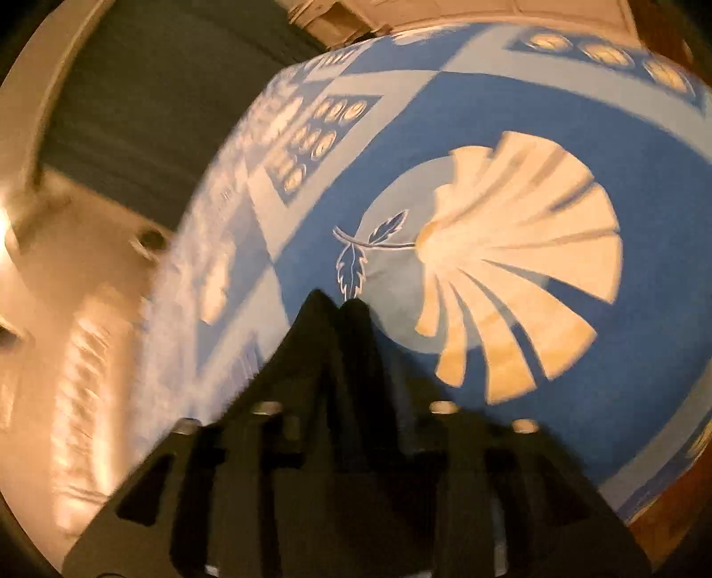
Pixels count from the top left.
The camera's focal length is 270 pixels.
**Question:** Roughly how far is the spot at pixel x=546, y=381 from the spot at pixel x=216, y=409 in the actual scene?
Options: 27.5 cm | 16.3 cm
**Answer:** 27.5 cm

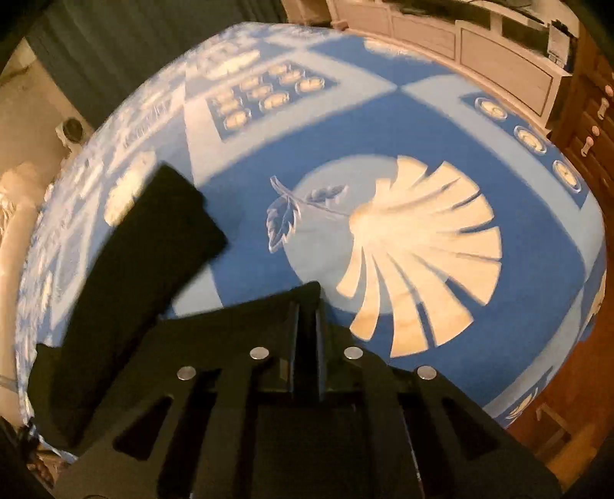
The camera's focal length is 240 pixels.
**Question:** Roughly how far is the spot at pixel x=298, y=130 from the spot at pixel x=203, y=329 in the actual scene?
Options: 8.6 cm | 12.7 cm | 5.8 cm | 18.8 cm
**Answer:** 18.8 cm

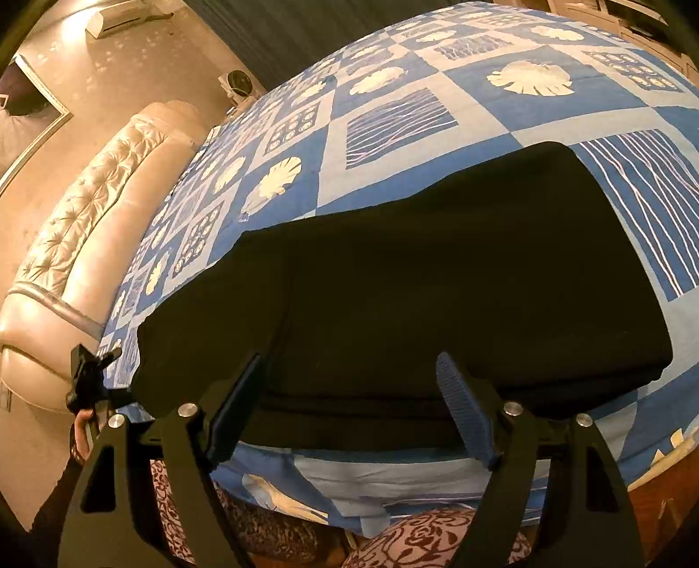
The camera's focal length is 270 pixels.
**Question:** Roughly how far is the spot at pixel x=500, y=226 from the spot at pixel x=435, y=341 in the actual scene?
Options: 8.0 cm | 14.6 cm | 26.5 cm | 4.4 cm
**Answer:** 8.0 cm

